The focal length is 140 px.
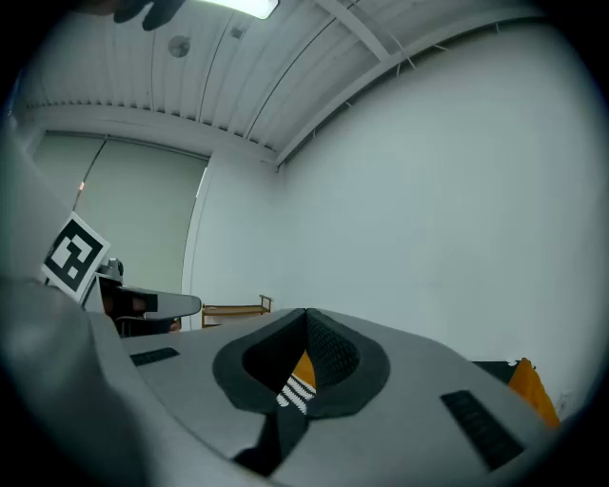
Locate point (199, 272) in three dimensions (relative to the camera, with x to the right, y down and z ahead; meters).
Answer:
(-1.142, 0.344, 1.338)

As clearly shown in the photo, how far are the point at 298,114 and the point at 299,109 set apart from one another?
73 mm

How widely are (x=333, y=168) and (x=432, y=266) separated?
110.5 centimetres

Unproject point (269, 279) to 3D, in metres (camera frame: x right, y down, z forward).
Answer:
(-0.455, 0.499, 1.803)

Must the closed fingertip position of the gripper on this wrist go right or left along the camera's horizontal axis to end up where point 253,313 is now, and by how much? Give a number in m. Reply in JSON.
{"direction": "left", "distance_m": 0.518}

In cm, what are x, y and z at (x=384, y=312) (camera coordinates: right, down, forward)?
(45.0, 40.4, 70.1)

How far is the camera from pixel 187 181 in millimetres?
1557

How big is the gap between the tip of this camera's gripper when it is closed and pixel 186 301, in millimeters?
148

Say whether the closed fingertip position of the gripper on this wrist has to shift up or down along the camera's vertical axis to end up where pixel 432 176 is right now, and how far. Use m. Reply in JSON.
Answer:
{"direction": "up", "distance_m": 0.400}

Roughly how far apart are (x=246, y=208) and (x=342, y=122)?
1.51m

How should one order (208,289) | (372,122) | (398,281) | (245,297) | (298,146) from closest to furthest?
(398,281) < (372,122) < (208,289) < (245,297) < (298,146)

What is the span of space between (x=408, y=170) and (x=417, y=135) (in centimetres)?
26.7

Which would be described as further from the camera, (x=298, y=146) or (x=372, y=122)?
(x=298, y=146)

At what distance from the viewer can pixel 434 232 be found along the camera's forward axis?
568mm

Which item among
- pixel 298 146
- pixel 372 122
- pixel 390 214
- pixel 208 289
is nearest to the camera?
pixel 390 214

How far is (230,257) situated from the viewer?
1567 mm

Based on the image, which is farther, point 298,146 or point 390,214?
point 298,146

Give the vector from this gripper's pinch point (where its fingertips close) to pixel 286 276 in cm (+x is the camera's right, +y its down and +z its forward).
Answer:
(-19.4, 34.5, 146.8)

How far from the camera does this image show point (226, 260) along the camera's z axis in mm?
1536

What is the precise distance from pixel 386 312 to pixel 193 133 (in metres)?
2.73

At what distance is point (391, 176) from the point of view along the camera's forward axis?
31.07 inches

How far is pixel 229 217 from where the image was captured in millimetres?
1631

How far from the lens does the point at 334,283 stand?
3.390 feet

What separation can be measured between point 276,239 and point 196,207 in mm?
1066

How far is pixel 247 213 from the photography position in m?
1.78

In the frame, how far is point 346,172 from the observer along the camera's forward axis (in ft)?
3.63

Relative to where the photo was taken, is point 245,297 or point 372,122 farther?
point 245,297
